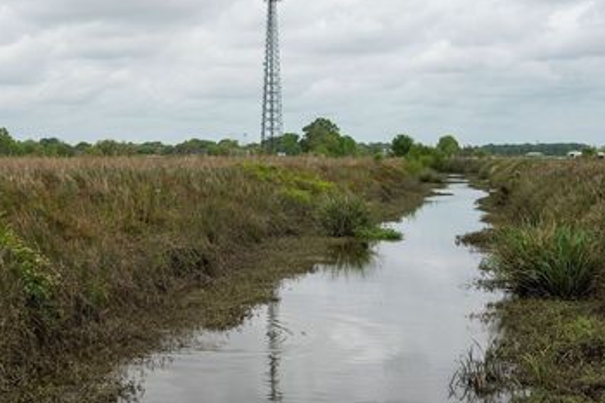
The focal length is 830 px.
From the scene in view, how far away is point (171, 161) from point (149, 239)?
45.6ft

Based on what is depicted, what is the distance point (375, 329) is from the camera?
14014mm

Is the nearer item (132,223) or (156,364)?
(156,364)

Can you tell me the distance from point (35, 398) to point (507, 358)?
6161mm

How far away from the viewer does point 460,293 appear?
57.7 feet

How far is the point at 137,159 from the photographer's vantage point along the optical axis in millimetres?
29204

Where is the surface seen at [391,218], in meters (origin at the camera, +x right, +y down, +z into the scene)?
(3.87, 0.74, 36.61)

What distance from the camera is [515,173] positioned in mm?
58233

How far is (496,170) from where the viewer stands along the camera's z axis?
75.3 metres

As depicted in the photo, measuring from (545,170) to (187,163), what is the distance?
24504mm

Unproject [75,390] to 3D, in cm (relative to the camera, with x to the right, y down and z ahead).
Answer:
(-273, 226, 989)

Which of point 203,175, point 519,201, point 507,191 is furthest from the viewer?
point 507,191

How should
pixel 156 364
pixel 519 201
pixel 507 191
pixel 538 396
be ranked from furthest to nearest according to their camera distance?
1. pixel 507 191
2. pixel 519 201
3. pixel 156 364
4. pixel 538 396

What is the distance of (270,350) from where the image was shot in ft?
40.5

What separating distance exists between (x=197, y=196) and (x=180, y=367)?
39.9ft

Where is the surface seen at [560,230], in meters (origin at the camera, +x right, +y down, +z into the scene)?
(5.04, 0.56, 16.59)

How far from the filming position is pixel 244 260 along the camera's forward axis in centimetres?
2064

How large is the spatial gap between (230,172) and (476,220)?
12081 millimetres

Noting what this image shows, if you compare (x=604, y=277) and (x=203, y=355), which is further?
(x=604, y=277)

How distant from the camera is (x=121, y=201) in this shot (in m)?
18.5

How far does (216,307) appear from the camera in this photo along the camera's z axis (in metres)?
15.1

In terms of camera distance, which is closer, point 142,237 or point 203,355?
point 203,355

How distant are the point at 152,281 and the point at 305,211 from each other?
51.6 ft
